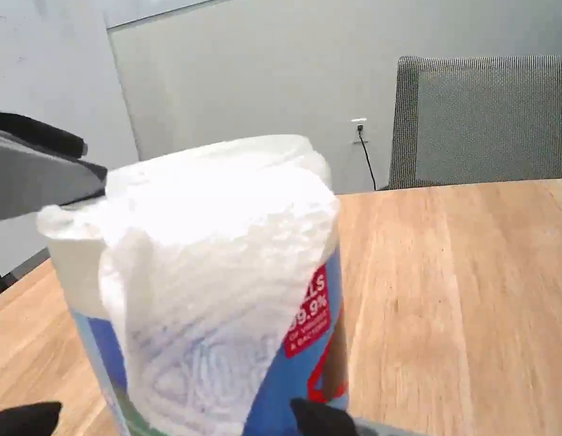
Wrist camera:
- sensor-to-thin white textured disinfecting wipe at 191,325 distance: 0.11 m
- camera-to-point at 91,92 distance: 2.27 m
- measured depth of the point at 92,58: 2.29 m
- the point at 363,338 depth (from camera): 0.42 m
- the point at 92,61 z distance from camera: 2.29 m
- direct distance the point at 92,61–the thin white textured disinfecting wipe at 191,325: 2.50 m
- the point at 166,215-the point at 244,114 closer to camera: The point at 166,215
